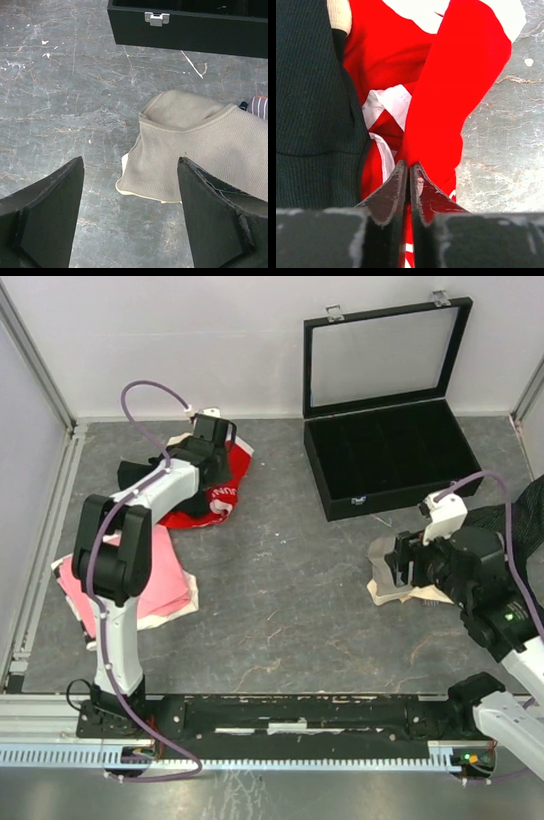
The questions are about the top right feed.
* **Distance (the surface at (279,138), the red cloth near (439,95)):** 95 mm
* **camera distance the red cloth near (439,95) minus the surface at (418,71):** -42 mm
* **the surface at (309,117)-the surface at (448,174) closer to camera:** the surface at (309,117)
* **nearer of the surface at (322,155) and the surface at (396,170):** the surface at (396,170)
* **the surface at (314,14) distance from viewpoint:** 139 mm
